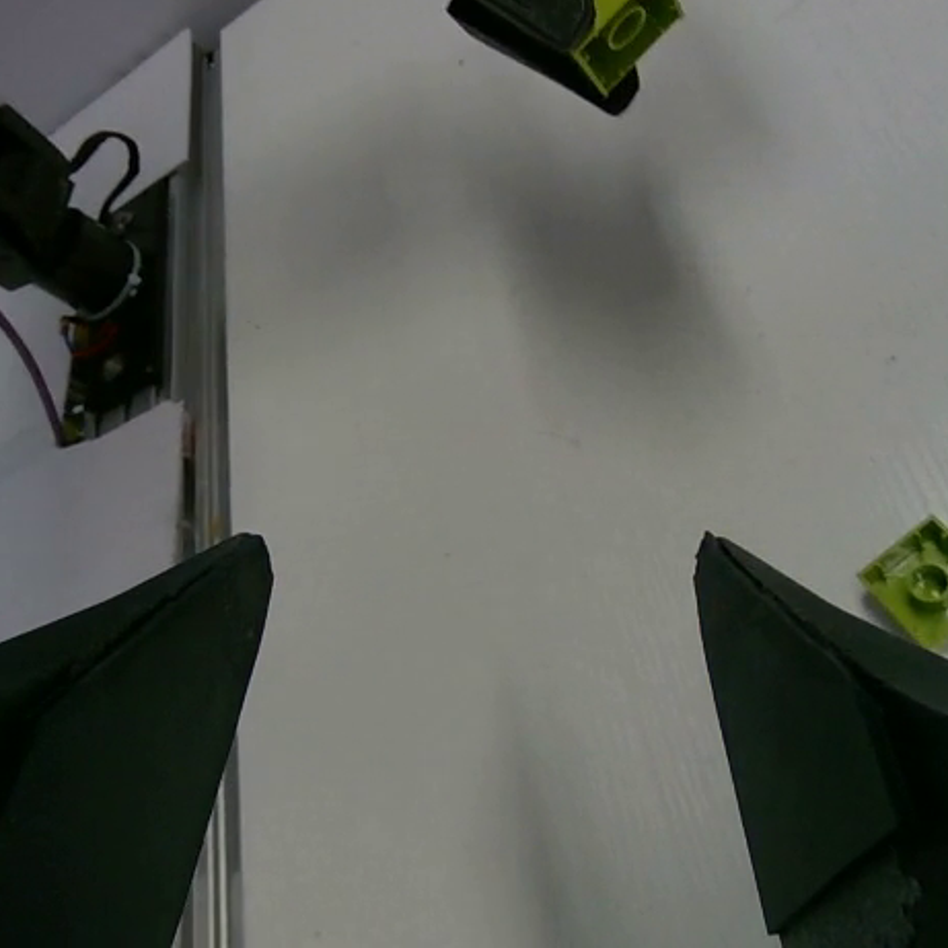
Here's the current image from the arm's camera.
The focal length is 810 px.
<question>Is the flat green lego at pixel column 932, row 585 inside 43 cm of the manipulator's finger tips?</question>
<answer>Yes</answer>
